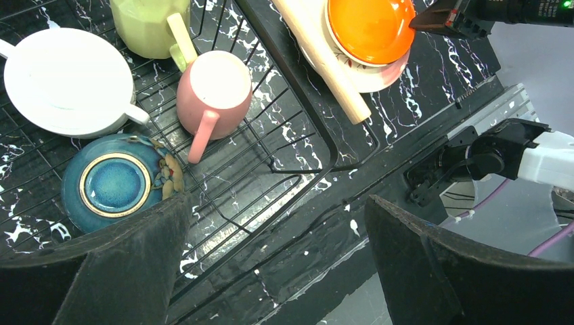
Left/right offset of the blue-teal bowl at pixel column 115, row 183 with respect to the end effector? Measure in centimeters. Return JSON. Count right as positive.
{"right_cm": -15.3}

